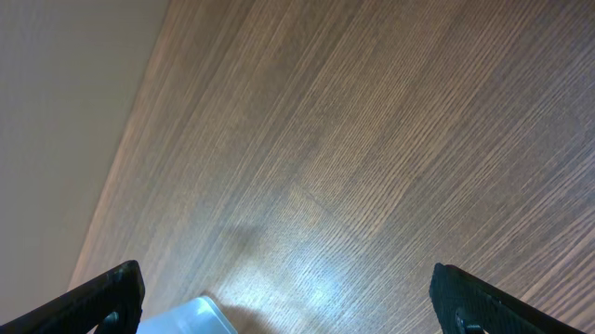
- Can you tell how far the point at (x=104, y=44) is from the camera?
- The point at (x=104, y=44) sits about 0.383 m away.
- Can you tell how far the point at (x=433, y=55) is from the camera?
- The point at (x=433, y=55) sits about 0.264 m away.
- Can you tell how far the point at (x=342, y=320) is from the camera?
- The point at (x=342, y=320) sits about 0.314 m away.
